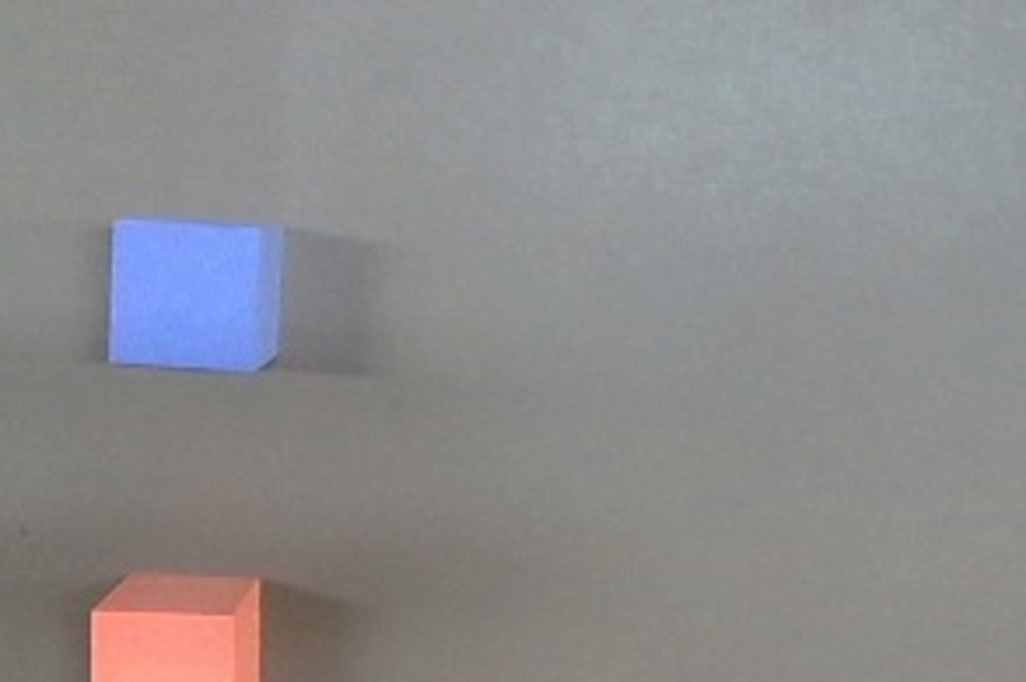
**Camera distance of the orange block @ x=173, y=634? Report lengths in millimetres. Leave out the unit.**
584

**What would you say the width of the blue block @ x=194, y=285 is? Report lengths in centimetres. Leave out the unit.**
6.7

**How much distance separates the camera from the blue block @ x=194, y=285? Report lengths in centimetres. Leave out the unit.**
55.9

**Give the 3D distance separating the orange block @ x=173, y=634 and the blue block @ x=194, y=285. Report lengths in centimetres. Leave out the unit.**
15.2

